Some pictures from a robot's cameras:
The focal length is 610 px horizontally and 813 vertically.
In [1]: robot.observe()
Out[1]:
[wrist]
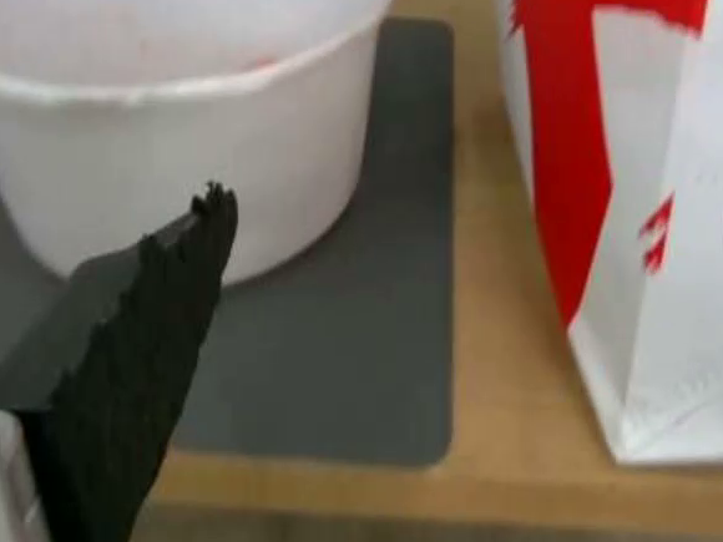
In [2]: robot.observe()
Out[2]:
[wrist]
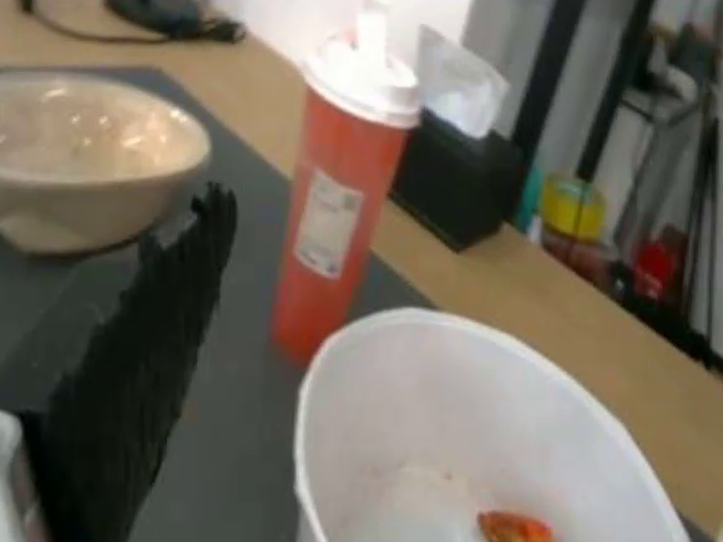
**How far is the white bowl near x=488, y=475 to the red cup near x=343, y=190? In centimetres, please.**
roughly 18.9 centimetres

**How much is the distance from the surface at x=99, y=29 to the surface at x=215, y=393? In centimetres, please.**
roughly 58.9 centimetres

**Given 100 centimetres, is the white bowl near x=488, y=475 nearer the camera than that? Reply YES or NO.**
YES

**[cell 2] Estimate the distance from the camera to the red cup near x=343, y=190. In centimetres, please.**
roughly 43.7 centimetres

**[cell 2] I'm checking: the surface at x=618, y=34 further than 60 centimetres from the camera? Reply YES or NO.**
YES

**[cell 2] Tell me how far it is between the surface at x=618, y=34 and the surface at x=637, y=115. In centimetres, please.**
roughly 47.8 centimetres

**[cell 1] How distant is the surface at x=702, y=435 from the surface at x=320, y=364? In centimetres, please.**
roughly 16.6 centimetres

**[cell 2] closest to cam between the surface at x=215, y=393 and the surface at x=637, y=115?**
the surface at x=215, y=393

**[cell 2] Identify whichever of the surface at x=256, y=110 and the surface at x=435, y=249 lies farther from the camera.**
the surface at x=256, y=110

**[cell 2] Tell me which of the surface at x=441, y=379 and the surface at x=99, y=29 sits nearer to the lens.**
the surface at x=441, y=379

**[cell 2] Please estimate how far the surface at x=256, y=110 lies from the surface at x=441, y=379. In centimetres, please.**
roughly 50.9 centimetres

